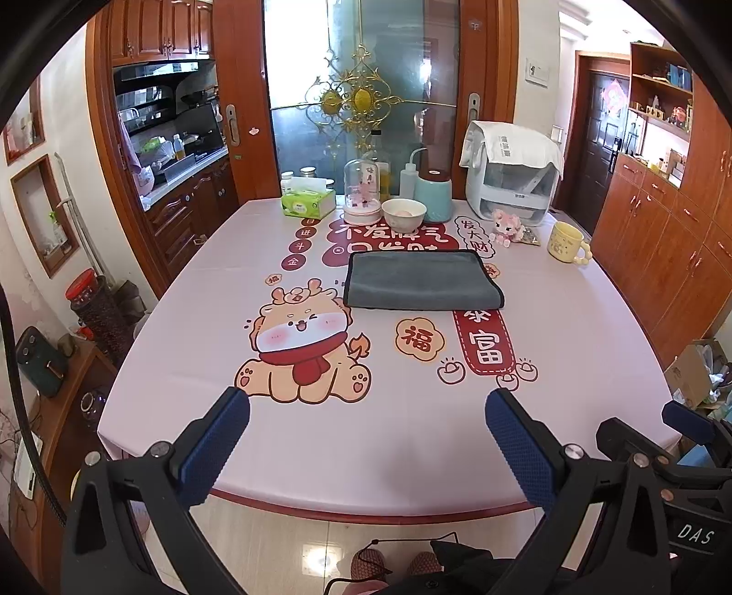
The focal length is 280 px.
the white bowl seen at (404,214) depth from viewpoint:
26.9 inches
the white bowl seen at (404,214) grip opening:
3.9 inches
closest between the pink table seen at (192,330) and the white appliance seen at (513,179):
the pink table
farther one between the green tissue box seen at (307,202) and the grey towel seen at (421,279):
the green tissue box
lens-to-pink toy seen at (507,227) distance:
24.9 inches
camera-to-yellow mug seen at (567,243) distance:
22.6 inches
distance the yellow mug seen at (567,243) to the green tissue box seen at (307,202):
28.0 inches
